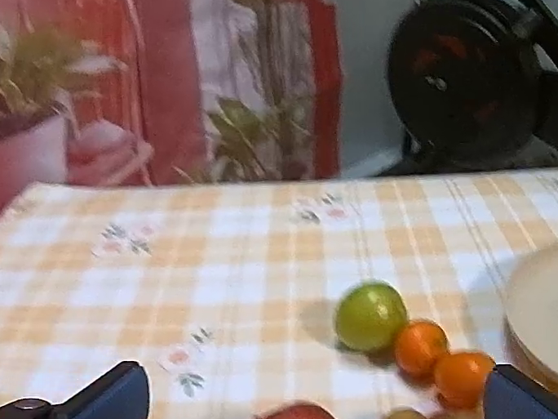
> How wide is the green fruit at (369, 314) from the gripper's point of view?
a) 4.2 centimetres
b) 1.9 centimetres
a
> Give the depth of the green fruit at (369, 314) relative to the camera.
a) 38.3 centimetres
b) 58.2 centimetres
a
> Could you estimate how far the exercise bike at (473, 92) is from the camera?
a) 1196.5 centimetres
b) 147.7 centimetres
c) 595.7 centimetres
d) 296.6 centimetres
b
